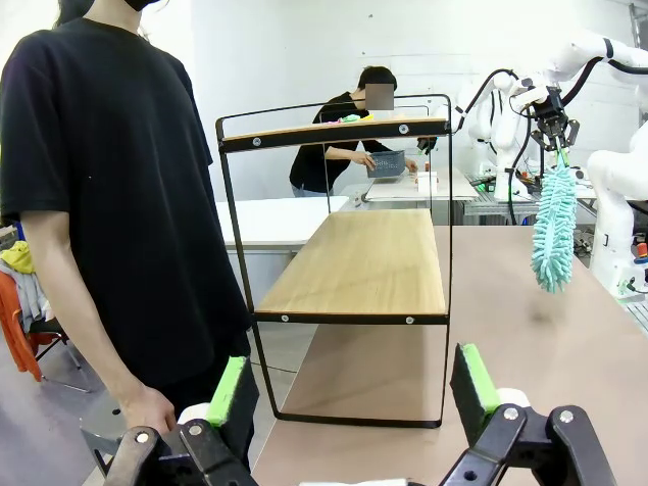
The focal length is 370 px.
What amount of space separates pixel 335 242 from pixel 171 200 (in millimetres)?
272

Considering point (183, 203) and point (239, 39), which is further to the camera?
point (239, 39)

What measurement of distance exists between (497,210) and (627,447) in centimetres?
168.0

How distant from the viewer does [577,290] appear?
0.632m

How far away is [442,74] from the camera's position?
3065 millimetres

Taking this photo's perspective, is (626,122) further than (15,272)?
Yes

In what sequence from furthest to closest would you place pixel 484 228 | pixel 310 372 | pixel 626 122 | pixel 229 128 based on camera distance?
pixel 626 122 → pixel 229 128 → pixel 484 228 → pixel 310 372

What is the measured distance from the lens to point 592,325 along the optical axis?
51.7cm

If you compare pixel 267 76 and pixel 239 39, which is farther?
pixel 267 76

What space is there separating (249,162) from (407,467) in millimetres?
2393

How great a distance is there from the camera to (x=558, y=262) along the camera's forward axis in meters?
0.501

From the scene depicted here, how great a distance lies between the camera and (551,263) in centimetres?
50.5

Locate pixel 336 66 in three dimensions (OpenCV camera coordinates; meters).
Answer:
(0.108, -1.669, 3.226)

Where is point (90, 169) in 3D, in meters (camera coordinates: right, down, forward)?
(-0.306, -0.099, 0.412)

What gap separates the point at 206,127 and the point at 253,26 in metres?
1.137

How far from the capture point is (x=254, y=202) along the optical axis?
175.1 cm

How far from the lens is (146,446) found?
8.1 cm

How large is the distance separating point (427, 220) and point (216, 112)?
1.753 meters

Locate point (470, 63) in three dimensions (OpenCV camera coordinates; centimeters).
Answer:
(134.9, -168.2, 297.2)

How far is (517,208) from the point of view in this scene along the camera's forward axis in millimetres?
1776

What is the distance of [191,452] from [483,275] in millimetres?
776

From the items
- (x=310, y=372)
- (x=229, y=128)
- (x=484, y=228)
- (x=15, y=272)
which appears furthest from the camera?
(x=229, y=128)

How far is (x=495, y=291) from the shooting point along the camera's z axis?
26.92 inches
